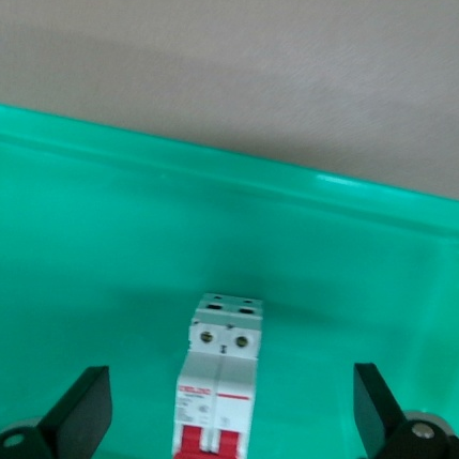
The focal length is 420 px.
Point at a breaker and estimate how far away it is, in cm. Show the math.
Position in the image: (219, 392)
Endpoints: (178, 380), (254, 388)
Apparent size = √((254 − 178)² + (388 − 380)²) = 76 px
Physical size ≈ 3.5 cm
Distance = focal length × physical size ÷ apparent size = 420 × 3.5 ÷ 76 = 19.3 cm
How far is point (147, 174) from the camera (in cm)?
23.3
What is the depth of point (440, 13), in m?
0.207
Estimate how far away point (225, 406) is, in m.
0.187
